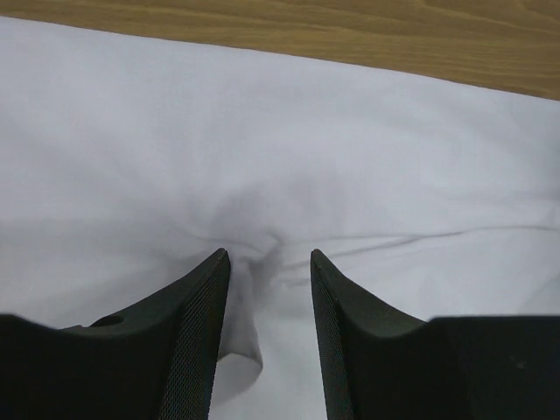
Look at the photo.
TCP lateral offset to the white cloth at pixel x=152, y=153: 5.6 cm to the left
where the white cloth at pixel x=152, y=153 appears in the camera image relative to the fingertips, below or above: above
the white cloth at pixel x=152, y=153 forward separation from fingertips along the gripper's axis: 4.6 cm
